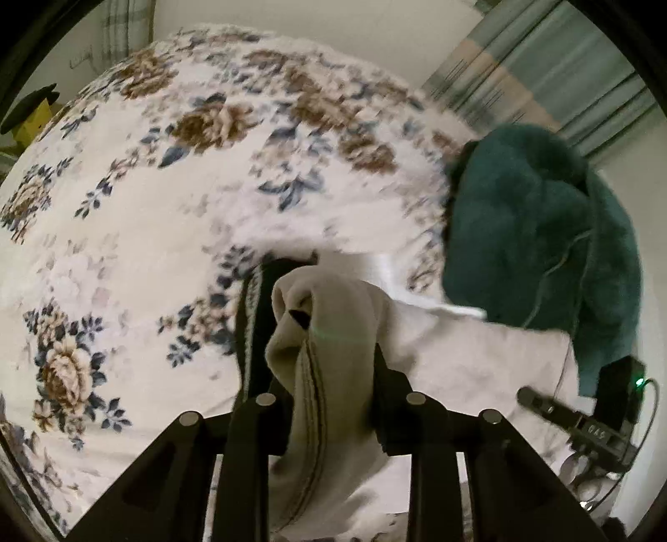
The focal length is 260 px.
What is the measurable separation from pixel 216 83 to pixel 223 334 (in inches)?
21.07

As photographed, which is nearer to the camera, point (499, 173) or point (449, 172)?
point (499, 173)

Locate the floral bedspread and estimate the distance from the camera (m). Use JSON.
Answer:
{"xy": [146, 217], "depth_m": 0.278}

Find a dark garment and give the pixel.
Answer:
(254, 317)

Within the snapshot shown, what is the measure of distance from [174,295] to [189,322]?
0.130 ft

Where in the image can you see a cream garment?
[334, 334]

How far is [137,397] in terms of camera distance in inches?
8.37

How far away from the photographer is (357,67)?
621mm

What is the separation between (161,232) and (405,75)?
1.11 m

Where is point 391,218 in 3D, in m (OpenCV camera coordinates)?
(0.094, -0.112, 0.434)

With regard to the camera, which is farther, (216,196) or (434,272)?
(434,272)

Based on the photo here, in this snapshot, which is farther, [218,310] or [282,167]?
[282,167]

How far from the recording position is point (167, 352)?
0.809 ft

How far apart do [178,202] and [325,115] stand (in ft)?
1.18

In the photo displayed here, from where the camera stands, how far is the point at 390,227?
42.7 cm

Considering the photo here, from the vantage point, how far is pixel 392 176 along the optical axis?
0.47 meters

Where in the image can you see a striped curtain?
(542,84)

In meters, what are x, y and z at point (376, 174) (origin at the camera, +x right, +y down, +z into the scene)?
(0.074, -0.205, 0.458)

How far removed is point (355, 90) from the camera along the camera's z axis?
55.3cm

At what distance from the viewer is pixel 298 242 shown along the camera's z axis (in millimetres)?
355

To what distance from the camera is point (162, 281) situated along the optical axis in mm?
267
